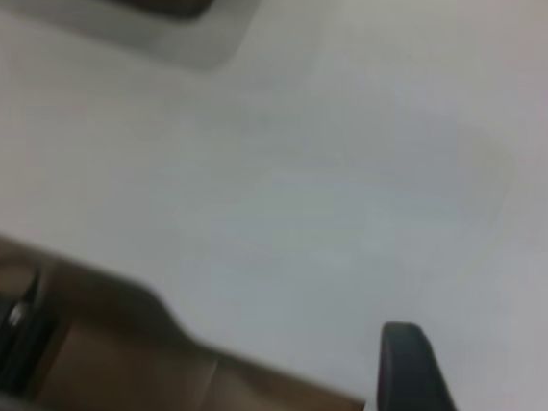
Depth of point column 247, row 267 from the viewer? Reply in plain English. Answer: It's 0.428 m away.
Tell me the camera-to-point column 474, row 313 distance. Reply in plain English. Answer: About 0.418 m.
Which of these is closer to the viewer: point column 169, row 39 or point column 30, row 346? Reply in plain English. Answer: Point column 30, row 346 is nearer.
